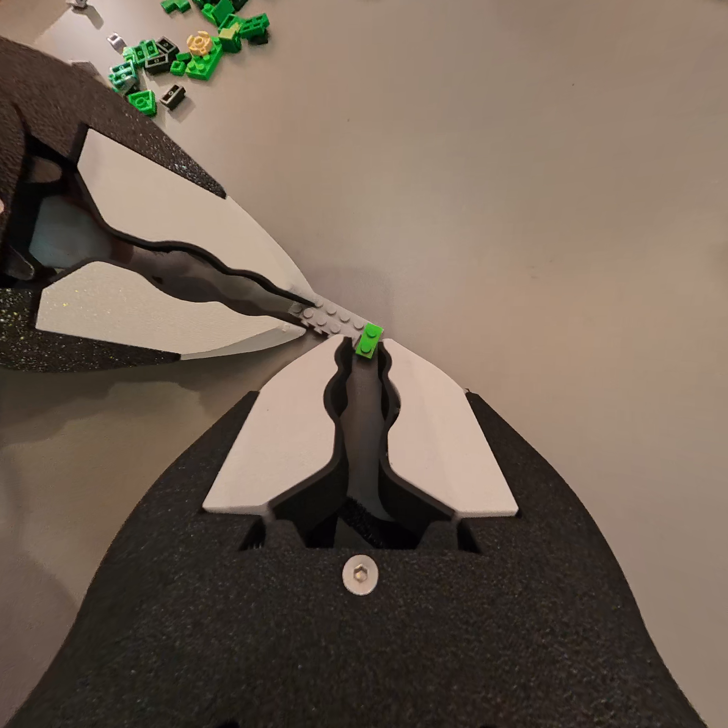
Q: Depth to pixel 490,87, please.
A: 178 millimetres from the camera.
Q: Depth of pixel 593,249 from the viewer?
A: It's 151 millimetres away.
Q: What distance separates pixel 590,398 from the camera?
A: Close to 136 millimetres.
